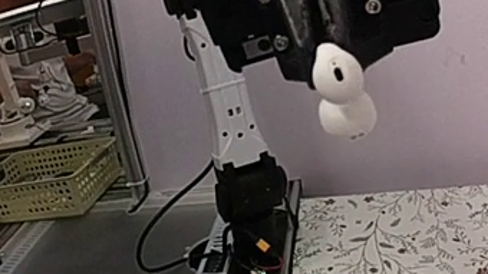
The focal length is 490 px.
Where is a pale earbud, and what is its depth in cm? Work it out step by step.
Location: (353, 119)
Edge pixels: (322, 123), (376, 113)
Apparent size = sqrt((376 - 322)**2 + (123 - 113)**2) = 55 px
Actual size ~ 1.5 cm
Depth = focal length * actual size / apparent size = 490 * 1.5 / 55 = 13.4 cm
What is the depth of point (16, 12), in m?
0.80
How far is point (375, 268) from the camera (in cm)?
62.4
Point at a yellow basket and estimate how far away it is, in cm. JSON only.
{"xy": [56, 181], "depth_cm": 82.8}
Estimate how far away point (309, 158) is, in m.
0.86
